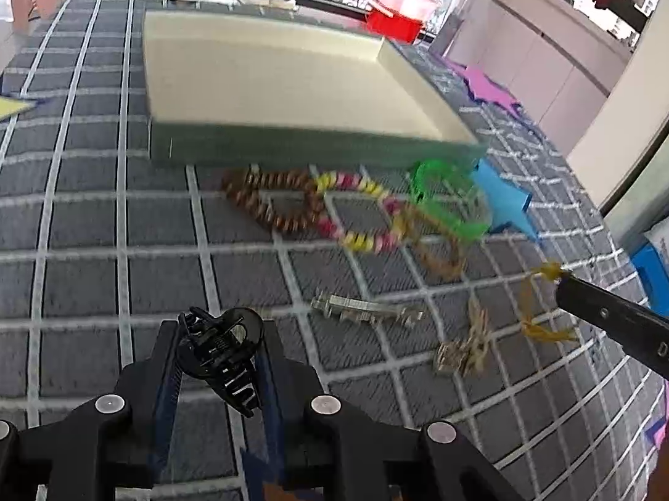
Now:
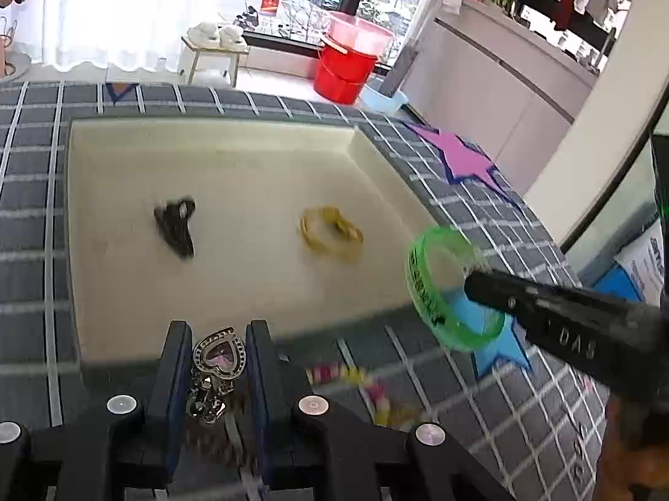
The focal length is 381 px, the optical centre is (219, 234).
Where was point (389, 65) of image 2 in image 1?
[434, 32]
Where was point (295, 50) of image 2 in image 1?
[343, 12]
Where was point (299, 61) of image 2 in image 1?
[347, 22]
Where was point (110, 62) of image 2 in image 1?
hidden
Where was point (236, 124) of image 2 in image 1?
[279, 24]
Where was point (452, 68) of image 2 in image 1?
[496, 38]
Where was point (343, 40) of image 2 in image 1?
[389, 3]
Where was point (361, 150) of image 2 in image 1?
[388, 58]
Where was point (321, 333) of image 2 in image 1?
[342, 141]
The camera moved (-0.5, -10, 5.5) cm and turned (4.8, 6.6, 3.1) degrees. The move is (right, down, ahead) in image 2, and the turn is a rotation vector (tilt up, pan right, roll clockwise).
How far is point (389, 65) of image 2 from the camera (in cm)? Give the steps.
Match in image 1: (434, 32)
Lens distortion: too large to triangulate
Depth by eye ≈ 199.8 cm
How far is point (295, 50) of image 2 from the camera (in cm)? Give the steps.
Match in image 1: (343, 12)
Lens distortion: too large to triangulate
Depth by eye ≈ 190.7 cm
